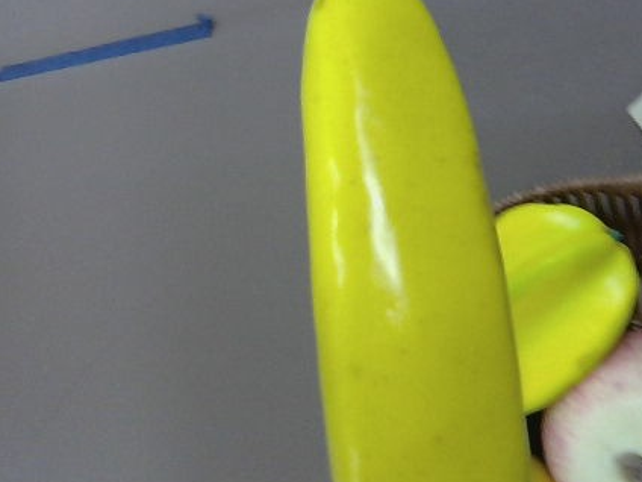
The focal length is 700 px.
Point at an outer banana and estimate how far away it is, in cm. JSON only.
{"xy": [417, 361], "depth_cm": 12.0}
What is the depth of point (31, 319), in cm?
46.0
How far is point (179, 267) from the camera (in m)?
0.422
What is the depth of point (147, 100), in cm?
43.6
